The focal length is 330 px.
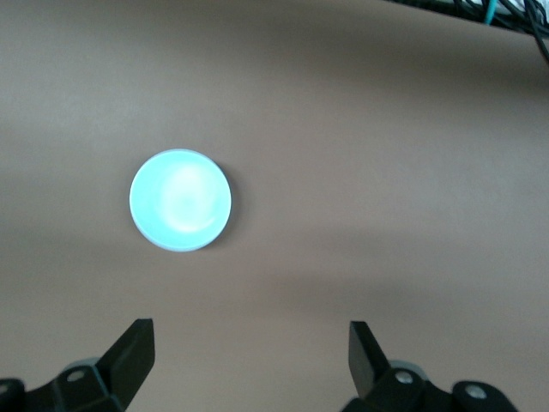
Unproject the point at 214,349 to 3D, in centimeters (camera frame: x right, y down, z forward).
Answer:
(-8.8, 20.0, 46.5)

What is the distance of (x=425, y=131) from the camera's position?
0.451 m

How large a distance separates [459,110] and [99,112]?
47.8 cm

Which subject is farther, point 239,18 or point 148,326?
point 239,18

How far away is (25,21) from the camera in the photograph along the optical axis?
1.333 feet

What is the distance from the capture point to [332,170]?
0.449 m

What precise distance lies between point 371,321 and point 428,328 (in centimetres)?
8.8

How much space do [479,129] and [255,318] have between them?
16.01 inches

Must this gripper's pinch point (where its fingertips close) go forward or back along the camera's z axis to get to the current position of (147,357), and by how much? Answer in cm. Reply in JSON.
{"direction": "back", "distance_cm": 2.1}

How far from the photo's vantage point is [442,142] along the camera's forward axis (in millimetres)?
454

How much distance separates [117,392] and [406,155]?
432 millimetres

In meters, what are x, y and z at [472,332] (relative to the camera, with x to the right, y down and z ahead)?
(0.289, 0.185, 0.486)

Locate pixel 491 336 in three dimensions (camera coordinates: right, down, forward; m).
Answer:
(0.319, 0.193, 0.489)

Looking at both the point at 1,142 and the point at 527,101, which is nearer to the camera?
the point at 1,142

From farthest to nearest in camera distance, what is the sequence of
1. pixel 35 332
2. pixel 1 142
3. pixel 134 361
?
pixel 35 332, pixel 1 142, pixel 134 361

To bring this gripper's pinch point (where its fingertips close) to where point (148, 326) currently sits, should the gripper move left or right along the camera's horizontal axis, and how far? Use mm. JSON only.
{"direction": "left", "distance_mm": 45}

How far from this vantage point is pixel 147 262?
0.447 metres

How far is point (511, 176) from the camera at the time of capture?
46.5cm

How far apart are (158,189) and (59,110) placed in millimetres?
162

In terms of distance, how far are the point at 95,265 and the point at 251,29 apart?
373 mm

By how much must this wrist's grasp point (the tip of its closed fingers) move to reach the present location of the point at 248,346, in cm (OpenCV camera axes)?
(-2.9, 13.6, 30.3)

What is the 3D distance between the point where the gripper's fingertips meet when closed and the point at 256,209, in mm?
290

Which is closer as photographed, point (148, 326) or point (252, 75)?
point (148, 326)

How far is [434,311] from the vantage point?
47.9 cm

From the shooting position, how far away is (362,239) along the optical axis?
46.1 cm

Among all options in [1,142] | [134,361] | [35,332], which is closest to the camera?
[134,361]

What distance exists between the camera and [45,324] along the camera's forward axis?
1.464 feet
